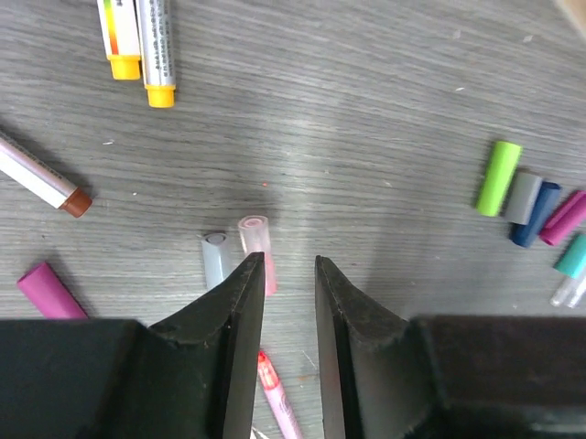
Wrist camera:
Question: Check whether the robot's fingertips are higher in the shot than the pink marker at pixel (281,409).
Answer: yes

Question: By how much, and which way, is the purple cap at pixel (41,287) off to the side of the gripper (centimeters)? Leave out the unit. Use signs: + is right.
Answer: -9.6

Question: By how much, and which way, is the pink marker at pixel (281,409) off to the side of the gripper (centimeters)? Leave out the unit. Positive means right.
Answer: -0.5

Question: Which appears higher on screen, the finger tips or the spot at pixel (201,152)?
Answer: the spot at pixel (201,152)

